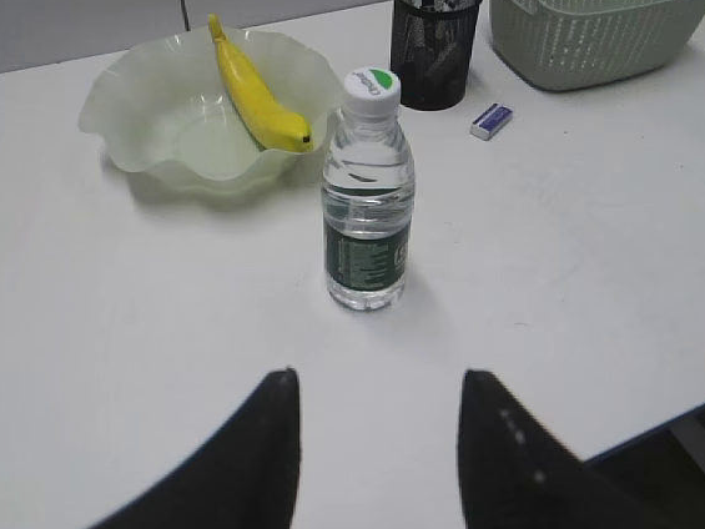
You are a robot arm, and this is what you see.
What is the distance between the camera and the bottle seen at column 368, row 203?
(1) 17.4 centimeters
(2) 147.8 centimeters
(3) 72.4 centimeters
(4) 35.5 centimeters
4
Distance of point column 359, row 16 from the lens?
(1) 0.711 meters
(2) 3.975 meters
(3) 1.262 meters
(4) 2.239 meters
1
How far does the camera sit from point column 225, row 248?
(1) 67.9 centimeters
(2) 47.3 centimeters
2
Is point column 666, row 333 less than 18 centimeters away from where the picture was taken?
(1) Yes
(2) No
2
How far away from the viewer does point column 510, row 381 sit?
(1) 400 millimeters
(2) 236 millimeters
1
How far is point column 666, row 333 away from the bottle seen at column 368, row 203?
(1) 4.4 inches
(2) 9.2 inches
2
